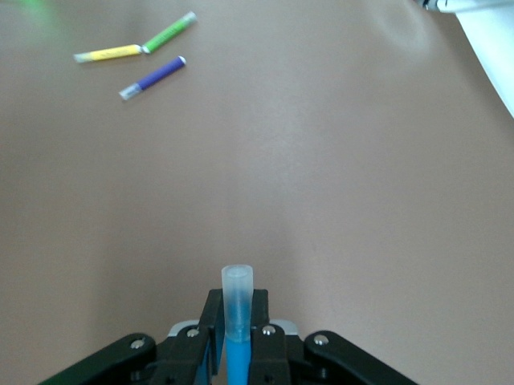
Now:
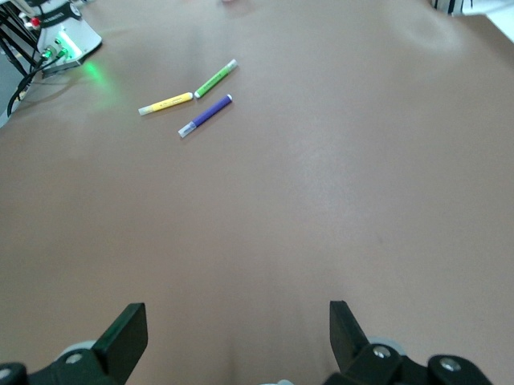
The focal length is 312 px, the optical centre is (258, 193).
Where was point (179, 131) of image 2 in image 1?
[121, 93]
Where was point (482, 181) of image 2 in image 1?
[418, 199]
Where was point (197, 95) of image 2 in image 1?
[146, 49]
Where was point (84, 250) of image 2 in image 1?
[0, 221]
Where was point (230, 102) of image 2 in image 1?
[182, 65]
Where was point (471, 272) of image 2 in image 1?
[390, 289]
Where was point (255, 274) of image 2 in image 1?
[188, 269]
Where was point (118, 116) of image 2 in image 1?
[50, 58]
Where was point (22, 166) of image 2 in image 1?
out of view
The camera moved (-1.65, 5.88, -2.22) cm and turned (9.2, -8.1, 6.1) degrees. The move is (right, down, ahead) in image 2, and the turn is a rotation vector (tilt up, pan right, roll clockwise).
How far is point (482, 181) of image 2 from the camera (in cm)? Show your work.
Match in image 1: (418, 199)
Lens distortion: small
Without the rotation = (418, 199) rotated by (-9.2, 8.1, -6.1) degrees = (483, 231)
Parallax in y = 231 − 181 = 50 px
Pixels from centre = 231 − 193 = 38 px
Depth = (focal length × move down − pixels from centre × move ahead) / parallax = (312 × 5.88 − 38 × (-2.22)) / 50 = (1834.56 − (-84.36)) / 50 = 1918.92 / 50 = 38.4 cm
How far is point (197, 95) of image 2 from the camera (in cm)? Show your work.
Match in image 1: (146, 49)
Lens distortion: small
Without the rotation = (146, 49) rotated by (-9.2, 8.1, -6.1) degrees = (188, 119)
Parallax in y = 119 − 95 = 24 px
Pixels from centre = 119 − 193 = -74 px
Depth = (focal length × move down − pixels from centre × move ahead) / parallax = (312 × 5.88 − (-74) × (-2.22)) / 24 = (1834.56 − 164.28) / 24 = 1670.28 / 24 = 69.6 cm
